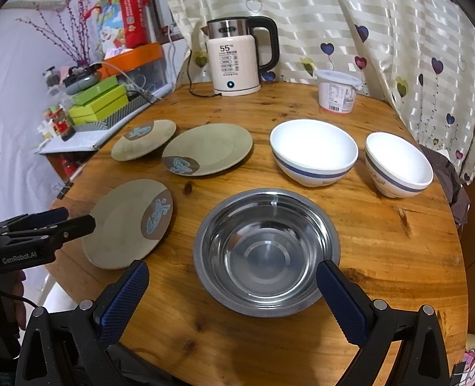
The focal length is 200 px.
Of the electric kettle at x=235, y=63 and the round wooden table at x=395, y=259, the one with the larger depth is the electric kettle.
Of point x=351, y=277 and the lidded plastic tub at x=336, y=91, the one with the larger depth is the lidded plastic tub at x=336, y=91.
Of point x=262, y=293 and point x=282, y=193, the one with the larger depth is point x=282, y=193.
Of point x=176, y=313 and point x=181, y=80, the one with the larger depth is point x=181, y=80.
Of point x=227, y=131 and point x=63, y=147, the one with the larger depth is point x=63, y=147.
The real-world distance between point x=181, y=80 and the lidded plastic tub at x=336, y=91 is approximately 55.7 cm.
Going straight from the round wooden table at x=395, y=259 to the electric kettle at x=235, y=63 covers 54.0 cm.
